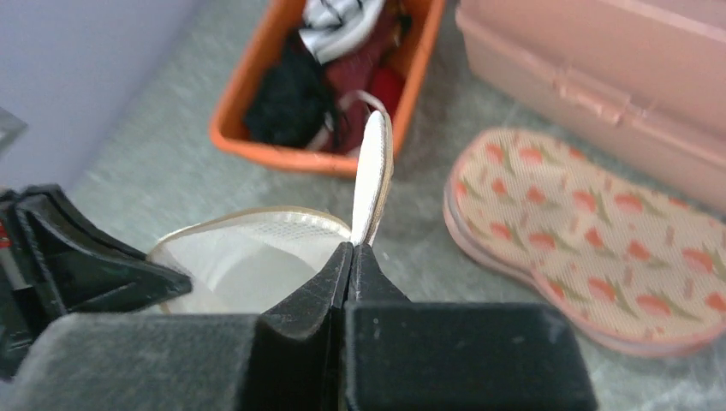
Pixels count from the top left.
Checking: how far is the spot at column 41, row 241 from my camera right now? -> About 9.1 inches
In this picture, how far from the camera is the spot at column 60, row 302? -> About 9.5 inches
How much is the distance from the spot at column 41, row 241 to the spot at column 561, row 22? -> About 18.8 inches
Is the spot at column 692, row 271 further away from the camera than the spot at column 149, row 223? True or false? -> False
